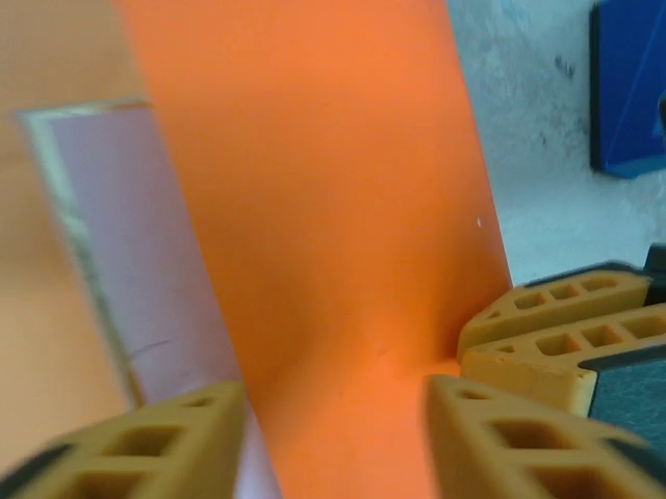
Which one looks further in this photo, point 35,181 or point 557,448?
point 35,181

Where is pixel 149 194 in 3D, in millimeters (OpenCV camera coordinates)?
(-45, -13, 101)

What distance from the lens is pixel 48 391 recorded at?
0.145 meters

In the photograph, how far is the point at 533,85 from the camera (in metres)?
0.308

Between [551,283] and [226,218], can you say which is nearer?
[226,218]

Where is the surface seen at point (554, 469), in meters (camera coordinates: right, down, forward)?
(0.033, 0.032, 0.058)

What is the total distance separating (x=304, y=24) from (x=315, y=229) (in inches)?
2.34

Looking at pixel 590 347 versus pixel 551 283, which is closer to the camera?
pixel 590 347

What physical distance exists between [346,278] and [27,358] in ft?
0.386

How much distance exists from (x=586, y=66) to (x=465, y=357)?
34.3 centimetres

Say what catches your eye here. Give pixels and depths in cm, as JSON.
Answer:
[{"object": "gift box", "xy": [135, 260], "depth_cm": 9.9}]

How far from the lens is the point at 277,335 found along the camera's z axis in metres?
0.118

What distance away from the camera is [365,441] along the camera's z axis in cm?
13.5

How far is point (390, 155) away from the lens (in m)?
0.135

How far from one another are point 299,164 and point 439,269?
0.068 m

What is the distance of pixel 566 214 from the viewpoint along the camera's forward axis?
326mm

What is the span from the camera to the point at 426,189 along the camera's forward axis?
145 millimetres

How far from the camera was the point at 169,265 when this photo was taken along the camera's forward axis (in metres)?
0.103
